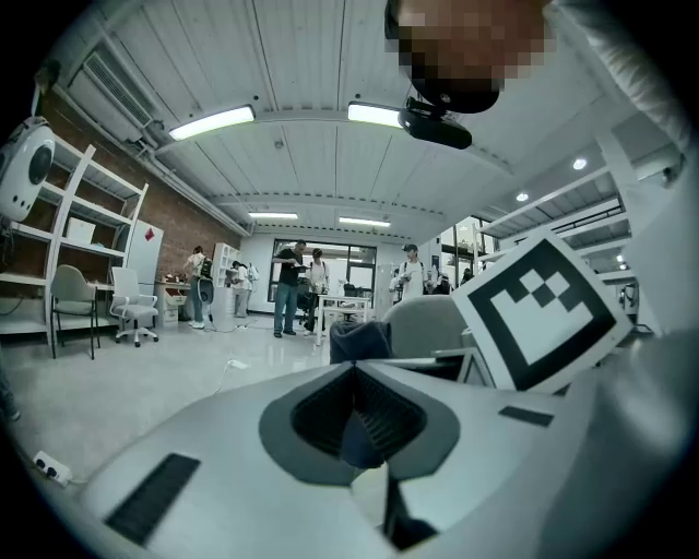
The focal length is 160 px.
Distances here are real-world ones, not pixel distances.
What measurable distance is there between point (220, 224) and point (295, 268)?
125.89 inches

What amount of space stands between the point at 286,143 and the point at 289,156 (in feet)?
0.925

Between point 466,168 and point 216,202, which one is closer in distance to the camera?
point 466,168

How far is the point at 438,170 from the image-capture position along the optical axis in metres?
2.222

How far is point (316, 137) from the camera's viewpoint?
1.836 metres

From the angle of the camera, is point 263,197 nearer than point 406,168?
No

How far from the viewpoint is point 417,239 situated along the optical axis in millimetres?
5122

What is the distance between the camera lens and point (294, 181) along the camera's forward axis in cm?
286.8

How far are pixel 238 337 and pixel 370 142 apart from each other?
3.555 m

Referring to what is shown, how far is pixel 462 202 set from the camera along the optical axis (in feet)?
9.606

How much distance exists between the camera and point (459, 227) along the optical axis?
18.027 ft

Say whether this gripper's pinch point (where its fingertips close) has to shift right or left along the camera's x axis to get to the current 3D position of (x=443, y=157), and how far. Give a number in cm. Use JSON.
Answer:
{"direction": "right", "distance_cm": 140.0}

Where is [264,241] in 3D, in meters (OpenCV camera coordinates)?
(-2.737, -1.259, 4.905)

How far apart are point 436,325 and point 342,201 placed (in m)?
3.653

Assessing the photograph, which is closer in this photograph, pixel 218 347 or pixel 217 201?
pixel 218 347

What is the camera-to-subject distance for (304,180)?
111.45 inches

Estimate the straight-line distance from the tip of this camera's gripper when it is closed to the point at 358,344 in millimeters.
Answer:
45

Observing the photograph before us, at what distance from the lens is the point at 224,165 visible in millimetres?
2198

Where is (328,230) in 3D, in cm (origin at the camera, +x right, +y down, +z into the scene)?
(-68.9, -159.6, 511.5)

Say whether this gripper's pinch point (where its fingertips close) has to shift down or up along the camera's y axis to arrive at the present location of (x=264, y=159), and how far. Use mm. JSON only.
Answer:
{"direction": "up", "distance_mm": 2092}

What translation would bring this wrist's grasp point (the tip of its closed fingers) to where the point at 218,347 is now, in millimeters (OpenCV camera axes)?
(-1709, 821, 1619)

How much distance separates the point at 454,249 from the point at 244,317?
7.355 metres

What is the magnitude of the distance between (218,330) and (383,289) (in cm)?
427.7

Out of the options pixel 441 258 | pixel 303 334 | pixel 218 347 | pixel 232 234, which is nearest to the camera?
pixel 218 347

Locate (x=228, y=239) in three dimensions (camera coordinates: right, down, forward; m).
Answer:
(-3.664, -1.250, 4.273)

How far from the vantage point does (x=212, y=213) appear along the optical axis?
325.0 centimetres

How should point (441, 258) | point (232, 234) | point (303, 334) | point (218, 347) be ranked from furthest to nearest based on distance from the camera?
1. point (441, 258)
2. point (232, 234)
3. point (303, 334)
4. point (218, 347)
